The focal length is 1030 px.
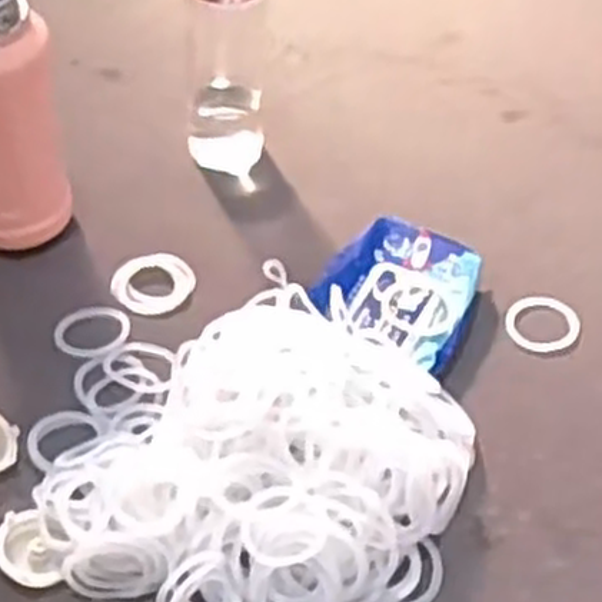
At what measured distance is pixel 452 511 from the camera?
0.718m

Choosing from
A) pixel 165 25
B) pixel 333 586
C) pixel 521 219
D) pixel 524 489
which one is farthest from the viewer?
pixel 165 25

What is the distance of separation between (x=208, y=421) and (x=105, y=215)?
11.81 inches

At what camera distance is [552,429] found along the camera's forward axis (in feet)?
2.583

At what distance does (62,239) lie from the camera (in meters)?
0.900

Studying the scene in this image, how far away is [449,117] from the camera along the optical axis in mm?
1069

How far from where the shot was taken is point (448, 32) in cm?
119.3

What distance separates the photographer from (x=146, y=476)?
0.672 meters

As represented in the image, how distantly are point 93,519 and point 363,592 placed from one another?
18.3cm

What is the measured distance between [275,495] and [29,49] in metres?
0.392

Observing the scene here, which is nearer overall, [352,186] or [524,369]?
[524,369]

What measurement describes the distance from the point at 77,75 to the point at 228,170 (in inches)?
7.95

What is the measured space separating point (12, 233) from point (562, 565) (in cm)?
50.7

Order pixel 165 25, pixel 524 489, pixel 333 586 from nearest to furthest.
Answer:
pixel 333 586, pixel 524 489, pixel 165 25

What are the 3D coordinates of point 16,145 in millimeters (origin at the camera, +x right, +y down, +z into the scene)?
(-225, -122, 822)

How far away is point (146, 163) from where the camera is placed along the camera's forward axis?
0.994 metres

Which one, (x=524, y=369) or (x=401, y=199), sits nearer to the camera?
(x=524, y=369)

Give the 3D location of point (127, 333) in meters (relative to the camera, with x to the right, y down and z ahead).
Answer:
(-0.139, 0.027, 0.825)

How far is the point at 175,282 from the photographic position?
86.8 cm

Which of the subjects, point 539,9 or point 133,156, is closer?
point 133,156

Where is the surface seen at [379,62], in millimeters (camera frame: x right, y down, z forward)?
(81, -248, 1136)

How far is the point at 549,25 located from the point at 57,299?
0.664 metres

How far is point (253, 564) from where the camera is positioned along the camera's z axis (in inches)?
25.47
